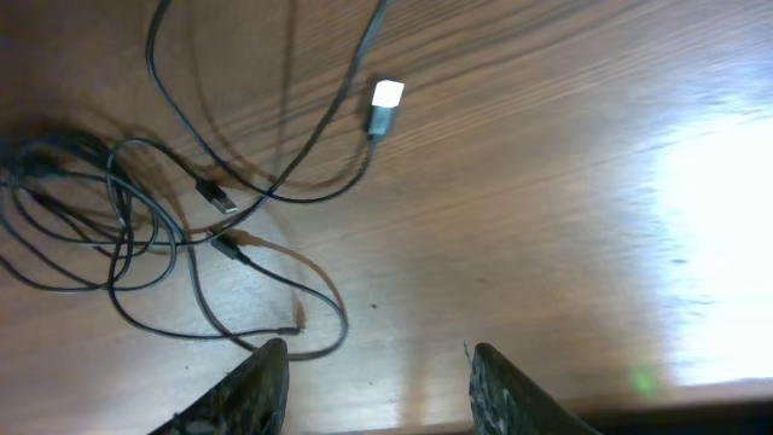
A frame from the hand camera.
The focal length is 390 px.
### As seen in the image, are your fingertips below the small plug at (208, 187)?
yes

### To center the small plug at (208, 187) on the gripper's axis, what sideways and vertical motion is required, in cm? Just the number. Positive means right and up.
-12.5, -2.6

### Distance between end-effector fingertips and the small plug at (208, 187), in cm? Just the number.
22.7

